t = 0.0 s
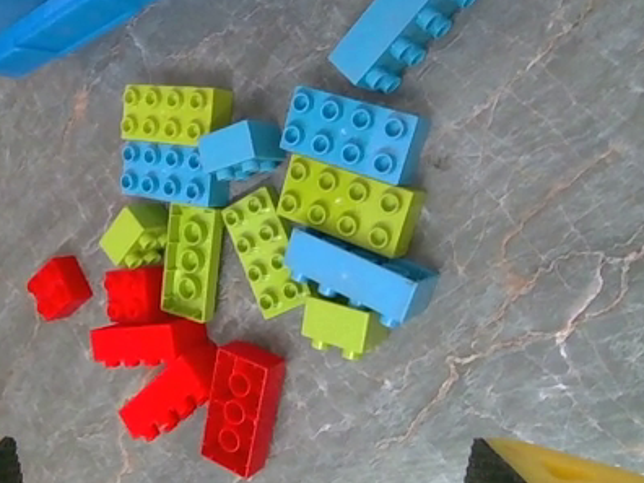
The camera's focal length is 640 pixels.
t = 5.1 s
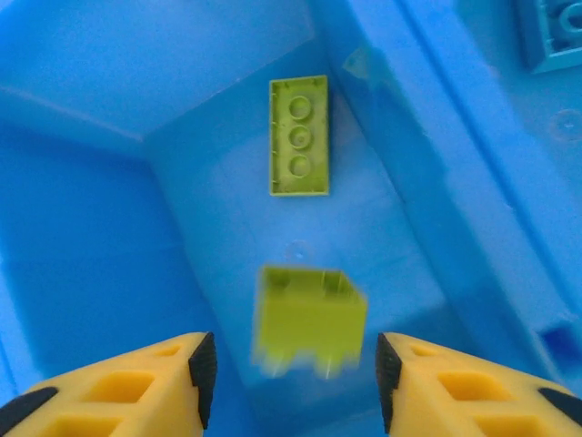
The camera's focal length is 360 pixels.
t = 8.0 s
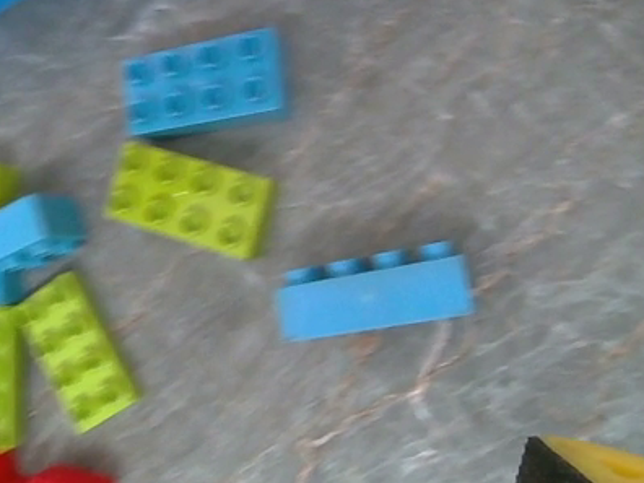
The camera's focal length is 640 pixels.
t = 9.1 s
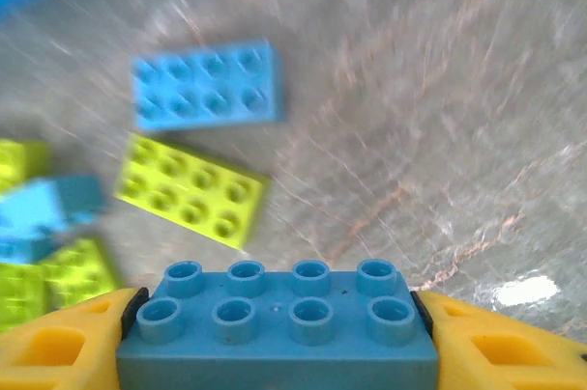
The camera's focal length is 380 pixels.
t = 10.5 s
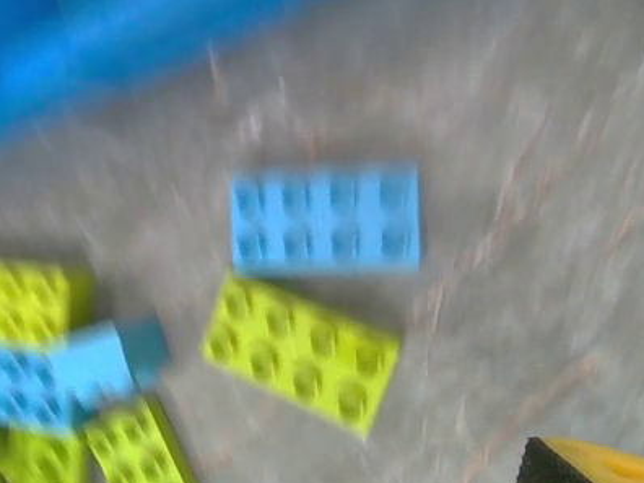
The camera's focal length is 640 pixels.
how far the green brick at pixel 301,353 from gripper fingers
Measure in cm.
around 12.3 centimeters
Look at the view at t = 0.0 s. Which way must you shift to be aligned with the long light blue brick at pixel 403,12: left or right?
right
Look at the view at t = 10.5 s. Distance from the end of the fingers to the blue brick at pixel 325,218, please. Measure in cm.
around 12.7 centimeters
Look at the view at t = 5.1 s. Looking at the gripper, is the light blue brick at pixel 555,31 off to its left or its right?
right
